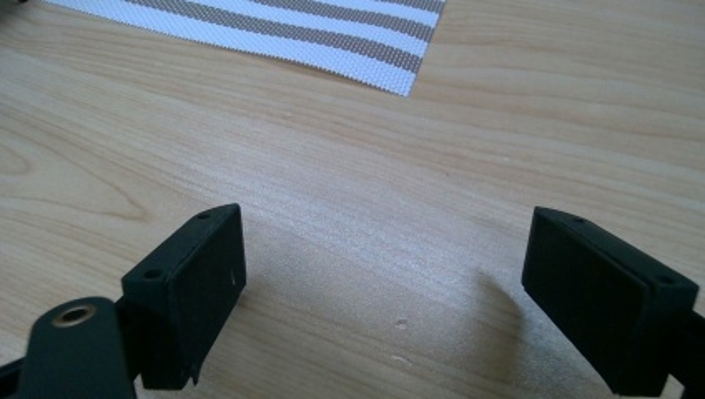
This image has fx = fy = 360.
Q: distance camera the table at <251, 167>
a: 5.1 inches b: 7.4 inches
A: a
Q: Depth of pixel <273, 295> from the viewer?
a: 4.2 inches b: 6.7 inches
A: a
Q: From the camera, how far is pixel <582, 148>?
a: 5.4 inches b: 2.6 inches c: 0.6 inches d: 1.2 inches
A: a
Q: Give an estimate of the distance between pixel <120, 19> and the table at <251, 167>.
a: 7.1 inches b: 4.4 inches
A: b
